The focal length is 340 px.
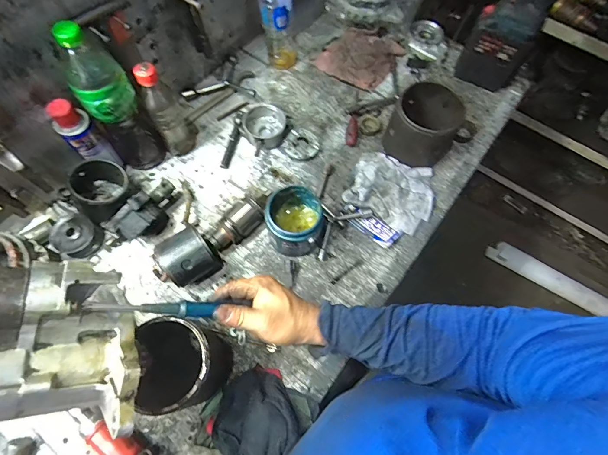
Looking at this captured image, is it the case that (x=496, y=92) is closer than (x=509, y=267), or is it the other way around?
(x=496, y=92)

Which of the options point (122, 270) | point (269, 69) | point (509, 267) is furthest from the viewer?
point (509, 267)

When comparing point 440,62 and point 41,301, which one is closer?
point 41,301

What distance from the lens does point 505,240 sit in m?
1.556

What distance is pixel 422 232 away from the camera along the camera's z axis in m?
0.638

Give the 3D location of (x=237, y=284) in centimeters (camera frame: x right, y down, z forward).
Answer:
(-8.1, 7.0, 41.8)

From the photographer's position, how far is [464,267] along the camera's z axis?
60.55 inches

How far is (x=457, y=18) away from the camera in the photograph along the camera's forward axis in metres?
1.547

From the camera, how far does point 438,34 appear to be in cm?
82.0

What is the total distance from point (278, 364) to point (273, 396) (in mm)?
50

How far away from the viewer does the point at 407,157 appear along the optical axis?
657mm

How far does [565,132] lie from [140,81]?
4.846 ft

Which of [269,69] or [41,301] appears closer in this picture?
[41,301]

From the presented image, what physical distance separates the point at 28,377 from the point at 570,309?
183.4 cm

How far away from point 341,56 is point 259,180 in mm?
364

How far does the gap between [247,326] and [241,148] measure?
40.5cm

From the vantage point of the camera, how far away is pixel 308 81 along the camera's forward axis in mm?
767

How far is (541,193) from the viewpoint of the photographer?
5.085 ft

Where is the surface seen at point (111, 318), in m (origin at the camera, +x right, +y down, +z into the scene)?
(-0.202, 0.095, 0.360)

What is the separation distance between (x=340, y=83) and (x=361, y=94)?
55 millimetres

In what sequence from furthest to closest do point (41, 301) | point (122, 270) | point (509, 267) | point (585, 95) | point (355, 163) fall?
point (509, 267) > point (585, 95) > point (355, 163) > point (122, 270) > point (41, 301)

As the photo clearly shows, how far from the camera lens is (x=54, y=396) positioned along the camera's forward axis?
31.7cm

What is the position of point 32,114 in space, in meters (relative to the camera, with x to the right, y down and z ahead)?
(-0.399, -0.166, 0.505)
